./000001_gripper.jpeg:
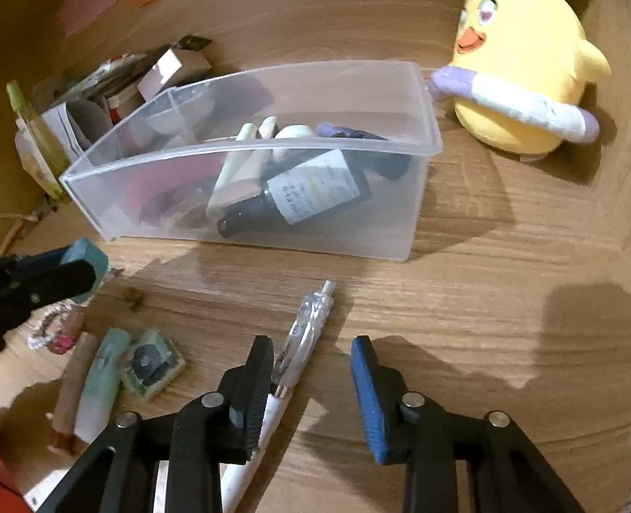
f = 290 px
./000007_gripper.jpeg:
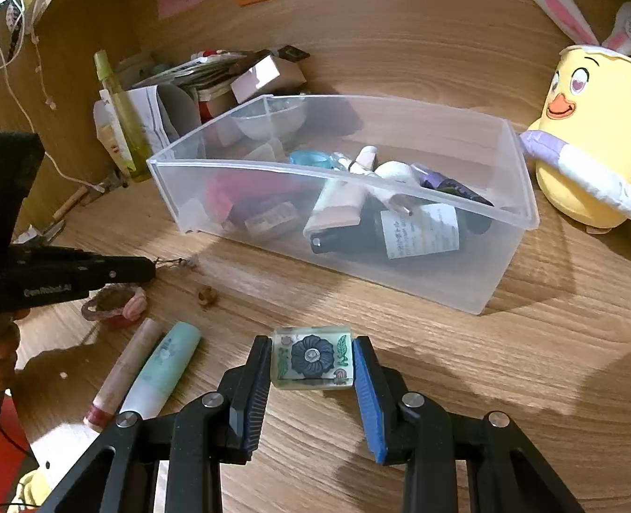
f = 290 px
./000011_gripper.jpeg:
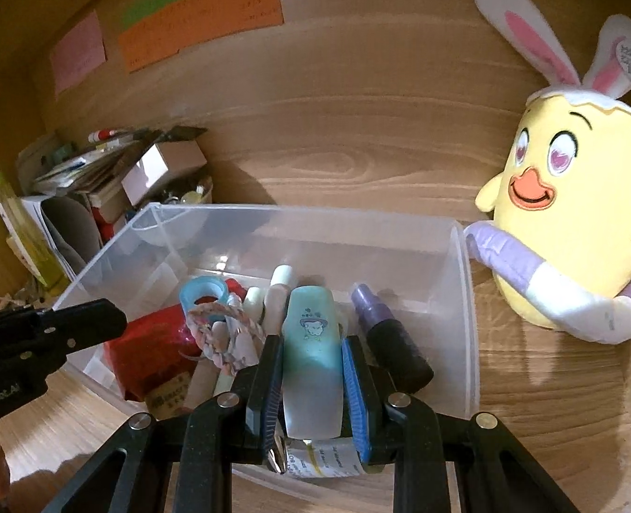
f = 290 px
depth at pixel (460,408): 9.1 centimetres
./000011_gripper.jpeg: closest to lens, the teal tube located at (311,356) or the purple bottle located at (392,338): The teal tube
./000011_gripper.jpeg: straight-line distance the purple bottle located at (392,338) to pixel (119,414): 20.9 centimetres
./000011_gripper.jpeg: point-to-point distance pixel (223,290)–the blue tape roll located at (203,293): 1.8 centimetres
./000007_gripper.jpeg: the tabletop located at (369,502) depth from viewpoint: 8.9 centimetres
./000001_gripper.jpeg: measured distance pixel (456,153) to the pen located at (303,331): 20.6 centimetres
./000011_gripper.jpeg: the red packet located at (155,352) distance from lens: 17.3 centimetres
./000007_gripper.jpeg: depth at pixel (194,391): 13.8 centimetres
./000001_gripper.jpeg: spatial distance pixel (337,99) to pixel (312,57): 12.5 centimetres
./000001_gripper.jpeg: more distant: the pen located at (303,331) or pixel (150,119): Pixel (150,119)
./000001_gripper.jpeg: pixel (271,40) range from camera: 28.8 centimetres
